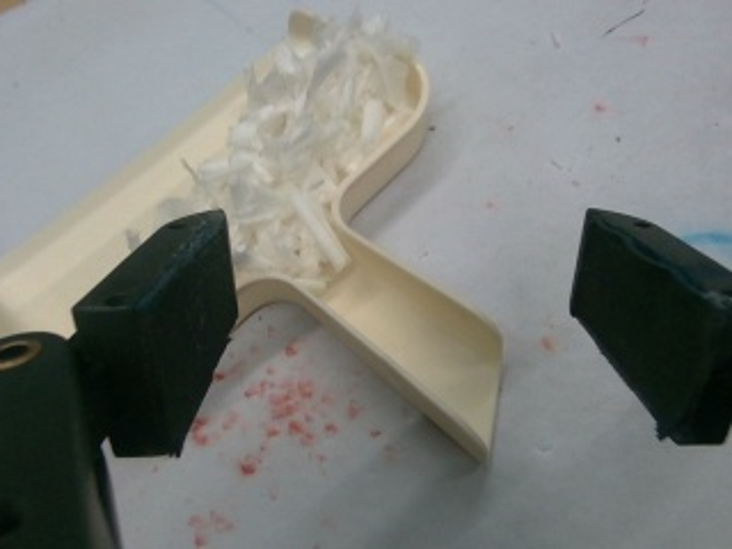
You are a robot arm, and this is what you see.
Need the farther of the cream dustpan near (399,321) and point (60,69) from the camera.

Point (60,69) is further away.

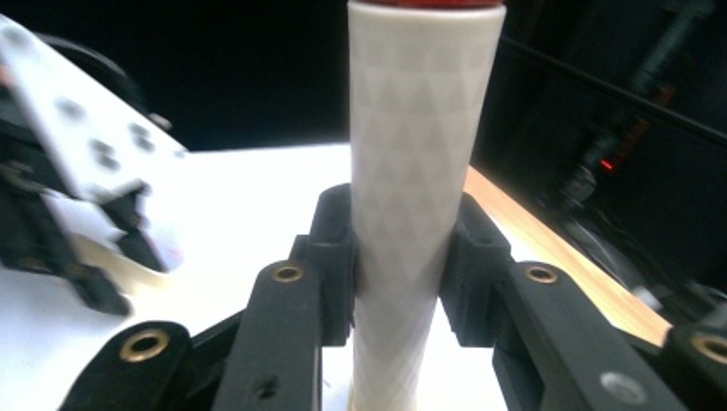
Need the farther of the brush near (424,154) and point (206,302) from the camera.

Point (206,302) is further away.

